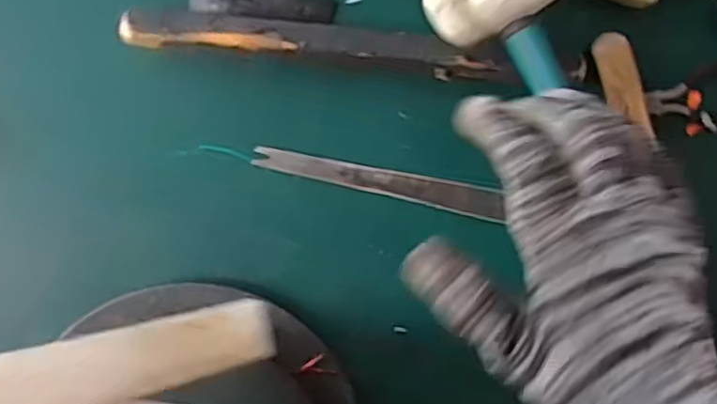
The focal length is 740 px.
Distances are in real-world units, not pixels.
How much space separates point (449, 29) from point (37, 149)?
267mm

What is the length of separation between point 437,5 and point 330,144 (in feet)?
0.442

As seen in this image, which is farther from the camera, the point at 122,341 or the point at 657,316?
the point at 657,316

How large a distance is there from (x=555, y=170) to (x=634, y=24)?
21.9 centimetres

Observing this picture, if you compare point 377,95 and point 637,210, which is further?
point 377,95

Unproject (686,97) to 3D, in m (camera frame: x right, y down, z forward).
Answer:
(0.206, -0.065, 0.441)

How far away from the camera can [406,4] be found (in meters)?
0.436

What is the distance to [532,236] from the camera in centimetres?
26.1

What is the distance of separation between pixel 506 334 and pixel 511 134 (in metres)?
0.074

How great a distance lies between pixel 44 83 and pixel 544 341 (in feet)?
1.158

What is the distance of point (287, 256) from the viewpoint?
466mm

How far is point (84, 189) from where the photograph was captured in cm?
48.6

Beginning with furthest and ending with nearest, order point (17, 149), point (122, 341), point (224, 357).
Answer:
point (17, 149) → point (224, 357) → point (122, 341)

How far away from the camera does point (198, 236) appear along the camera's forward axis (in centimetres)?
48.7

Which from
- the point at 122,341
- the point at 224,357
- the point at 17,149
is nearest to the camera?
the point at 122,341

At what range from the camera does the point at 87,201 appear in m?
0.488

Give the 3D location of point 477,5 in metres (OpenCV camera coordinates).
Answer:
(0.061, -0.101, 0.371)

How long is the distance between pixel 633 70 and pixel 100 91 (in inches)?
12.84

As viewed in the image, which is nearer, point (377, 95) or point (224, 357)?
point (224, 357)

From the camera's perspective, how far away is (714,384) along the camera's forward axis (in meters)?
0.259

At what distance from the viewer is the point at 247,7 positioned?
0.438 meters

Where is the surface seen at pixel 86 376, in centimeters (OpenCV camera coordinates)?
(-7.1, 4.6, 21.0)

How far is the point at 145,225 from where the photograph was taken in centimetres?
49.0
